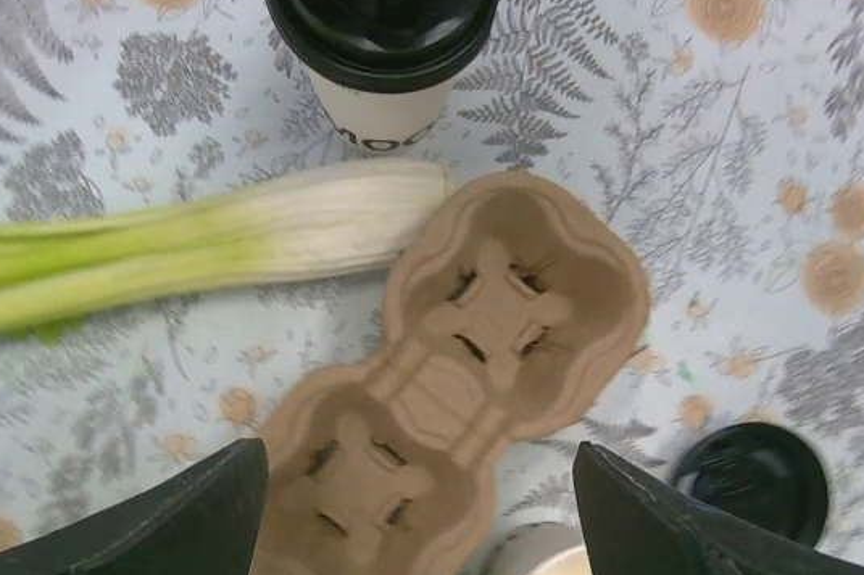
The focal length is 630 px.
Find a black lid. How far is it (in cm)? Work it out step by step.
Pixel: (758, 472)
Edge pixels: (696, 444), (828, 502)
Size in pixels = √((828 - 696)² + (502 - 444)²) = 144 px
Real size ≈ 7.9 cm
Distance = focal length · real size / size in pixels = 630 · 7.9 / 144 = 34.6 cm
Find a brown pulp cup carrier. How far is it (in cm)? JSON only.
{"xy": [519, 301], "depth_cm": 31.5}
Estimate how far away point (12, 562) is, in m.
0.077
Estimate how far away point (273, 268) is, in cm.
30.4
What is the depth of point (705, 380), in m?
0.355
